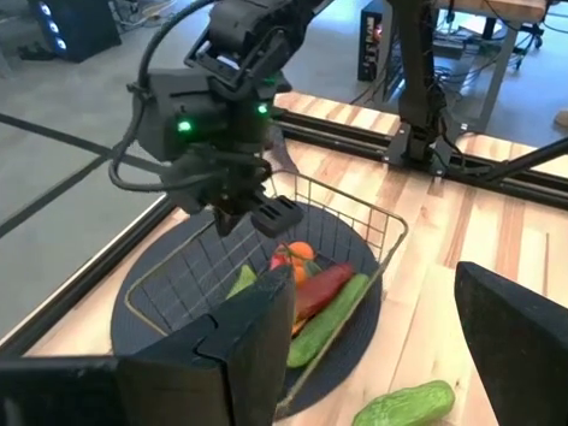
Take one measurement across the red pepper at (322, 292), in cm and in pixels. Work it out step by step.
Actual size ≈ 4.3 cm
Opposite edges: (311, 277), (330, 301)
Size in pixels = √((330 − 311)² + (301 − 277)²) = 31 px
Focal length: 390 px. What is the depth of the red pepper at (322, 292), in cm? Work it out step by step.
Distance from the camera = focal length × actual size ÷ size in pixels = 390 × 4.3 ÷ 31 = 54.1 cm
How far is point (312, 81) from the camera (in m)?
2.89
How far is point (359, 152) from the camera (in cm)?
81.9
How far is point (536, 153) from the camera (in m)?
0.69
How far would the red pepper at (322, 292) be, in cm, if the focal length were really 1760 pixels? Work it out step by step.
Distance from the camera = focal length × actual size ÷ size in pixels = 1760 × 4.3 ÷ 31 = 244.1 cm
